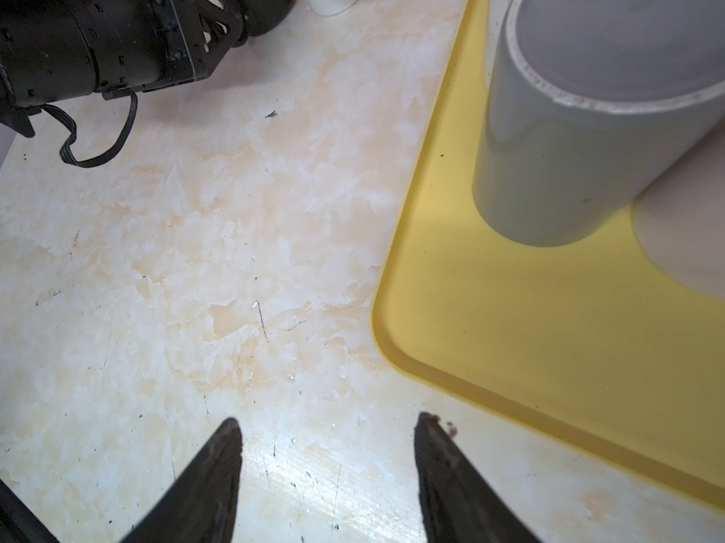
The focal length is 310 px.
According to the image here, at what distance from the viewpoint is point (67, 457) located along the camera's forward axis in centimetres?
26.8

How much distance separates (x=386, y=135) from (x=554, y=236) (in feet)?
0.460

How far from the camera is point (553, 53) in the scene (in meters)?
0.108

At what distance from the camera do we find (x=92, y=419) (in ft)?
0.884

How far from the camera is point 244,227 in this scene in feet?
0.889

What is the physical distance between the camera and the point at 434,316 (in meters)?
0.210

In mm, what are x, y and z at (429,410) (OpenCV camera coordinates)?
(40, 81, 201)

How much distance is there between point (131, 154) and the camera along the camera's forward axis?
342 mm

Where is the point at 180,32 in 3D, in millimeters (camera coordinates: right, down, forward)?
(-133, -164, 201)

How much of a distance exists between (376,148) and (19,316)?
1.558 feet

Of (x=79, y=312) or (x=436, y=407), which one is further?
(x=79, y=312)

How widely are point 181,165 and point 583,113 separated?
34.8 centimetres

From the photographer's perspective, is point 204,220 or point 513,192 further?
point 204,220

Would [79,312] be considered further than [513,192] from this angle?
Yes

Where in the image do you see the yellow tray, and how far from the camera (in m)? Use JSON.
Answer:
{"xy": [562, 376], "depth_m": 0.187}

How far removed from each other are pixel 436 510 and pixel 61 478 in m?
0.376

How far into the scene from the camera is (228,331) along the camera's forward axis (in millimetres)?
252

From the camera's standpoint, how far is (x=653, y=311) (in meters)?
0.183
